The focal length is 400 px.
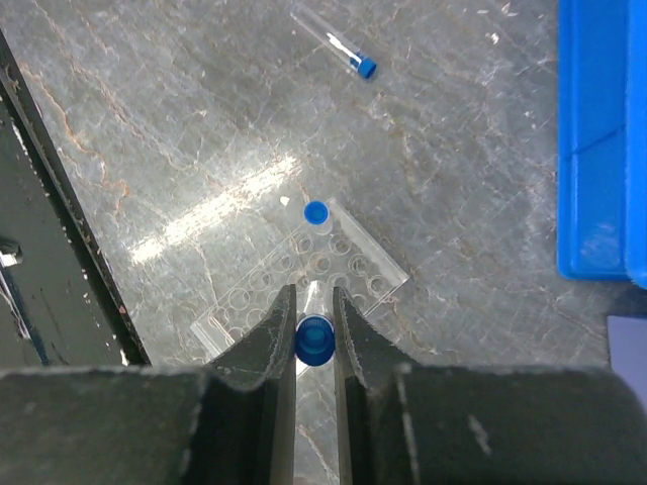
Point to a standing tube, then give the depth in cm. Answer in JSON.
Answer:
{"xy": [317, 213], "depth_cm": 21.3}

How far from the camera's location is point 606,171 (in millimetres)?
235

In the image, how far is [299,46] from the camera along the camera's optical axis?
0.313 meters

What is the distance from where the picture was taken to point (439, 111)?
29.9cm

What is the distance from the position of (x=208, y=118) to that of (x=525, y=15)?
0.257 metres

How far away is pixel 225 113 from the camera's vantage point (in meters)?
0.314

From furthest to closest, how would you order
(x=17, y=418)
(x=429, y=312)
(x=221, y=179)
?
1. (x=221, y=179)
2. (x=429, y=312)
3. (x=17, y=418)

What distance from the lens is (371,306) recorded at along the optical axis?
0.958 ft

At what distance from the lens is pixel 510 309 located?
284 millimetres

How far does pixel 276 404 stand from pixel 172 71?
329 mm

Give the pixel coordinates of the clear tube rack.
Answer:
[303, 273]

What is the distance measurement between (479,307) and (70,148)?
347 mm

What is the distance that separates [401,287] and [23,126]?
33.7cm

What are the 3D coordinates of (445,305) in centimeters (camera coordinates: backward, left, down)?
(-28.8, -9.0, 4.5)

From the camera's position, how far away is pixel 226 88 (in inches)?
12.41

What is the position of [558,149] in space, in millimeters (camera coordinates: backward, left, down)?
(-285, -172, -69)

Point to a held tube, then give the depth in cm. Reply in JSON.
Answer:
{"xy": [314, 341], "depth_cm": 12.4}

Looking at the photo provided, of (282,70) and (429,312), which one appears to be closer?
(429,312)

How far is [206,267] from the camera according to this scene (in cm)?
30.5
